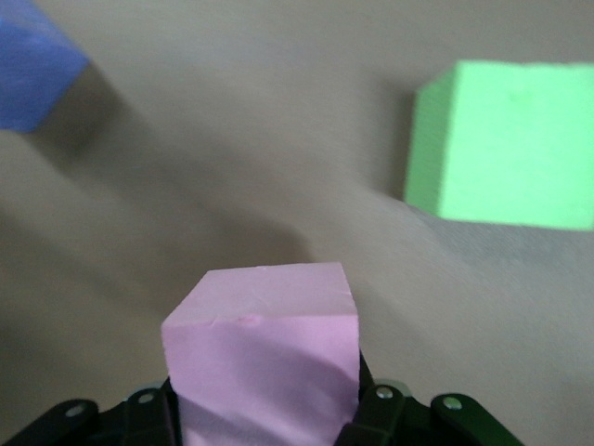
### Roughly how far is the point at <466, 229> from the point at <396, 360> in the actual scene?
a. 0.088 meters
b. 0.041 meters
a

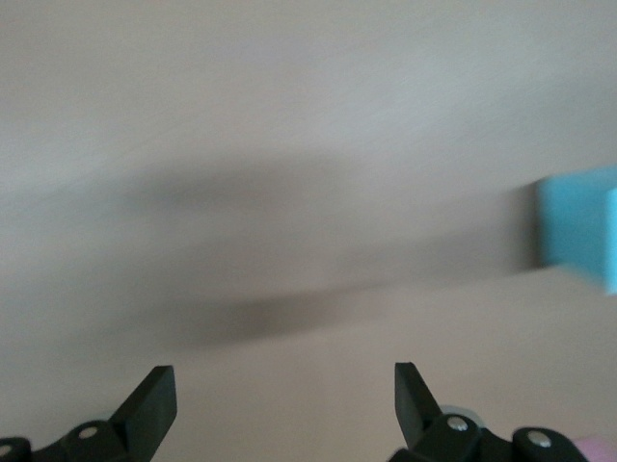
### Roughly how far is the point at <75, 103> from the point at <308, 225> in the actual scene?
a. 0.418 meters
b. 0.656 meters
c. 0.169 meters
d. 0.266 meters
c

